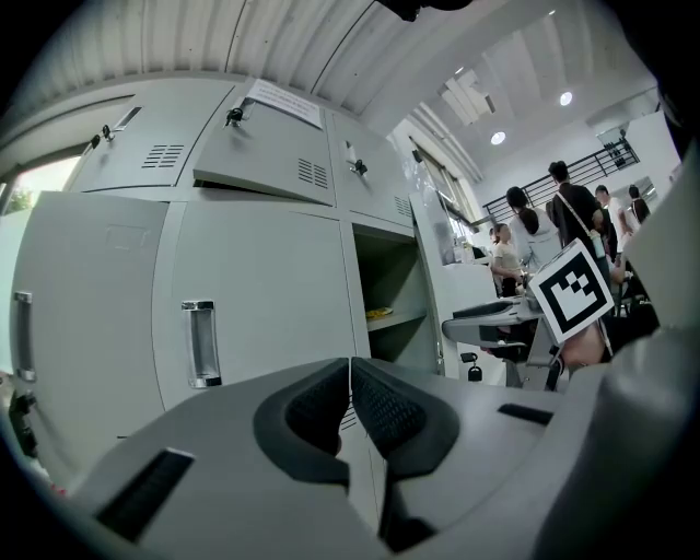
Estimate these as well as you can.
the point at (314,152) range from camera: 0.33 m
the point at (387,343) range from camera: 0.64 m
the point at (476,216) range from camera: 4.48 m
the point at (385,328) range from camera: 0.65 m
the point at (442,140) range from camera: 3.51 m
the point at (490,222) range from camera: 3.68 m
